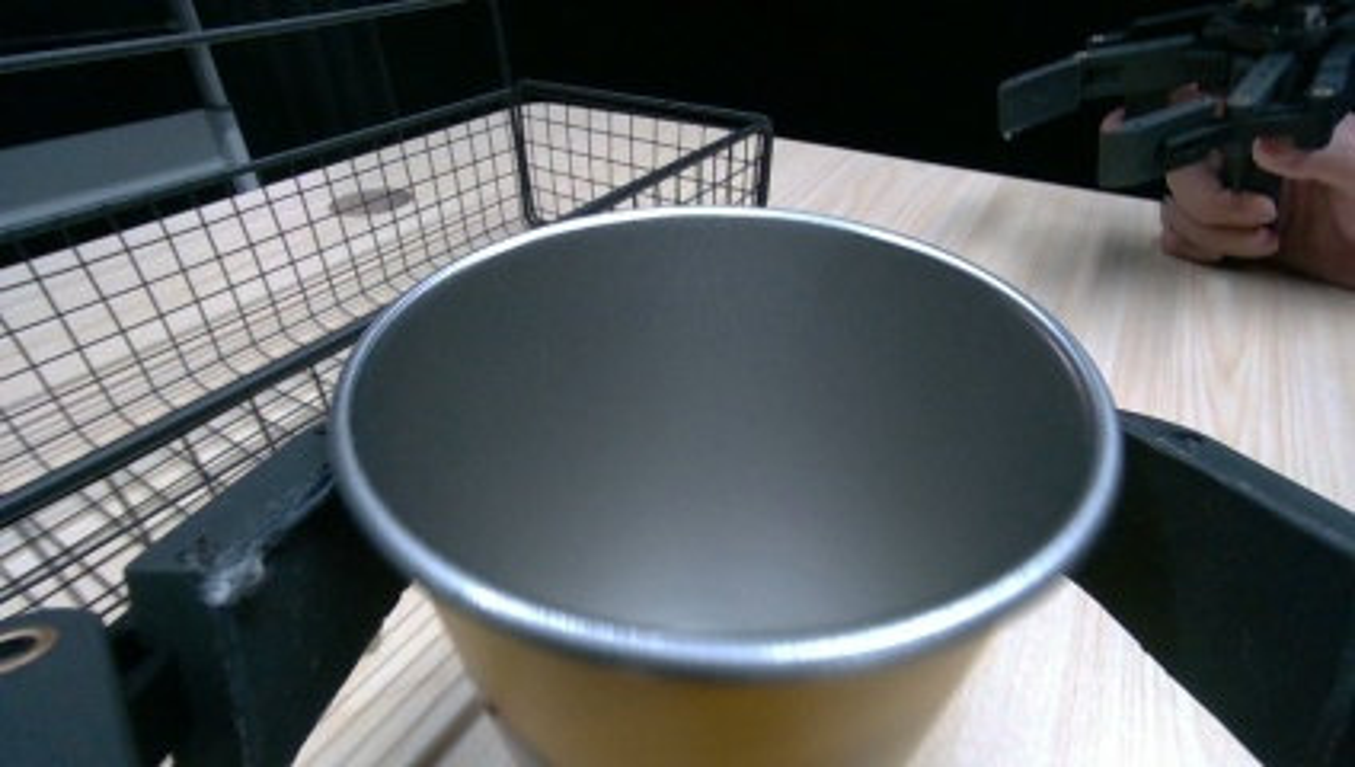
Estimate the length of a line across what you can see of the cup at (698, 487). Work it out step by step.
Physical span ≈ 6.1 cm
Edges: (340, 487), (1113, 487)
Span in pixels = 1113 − 340 = 773 px
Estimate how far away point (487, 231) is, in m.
0.390
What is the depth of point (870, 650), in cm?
4.6
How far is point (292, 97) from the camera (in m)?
2.153
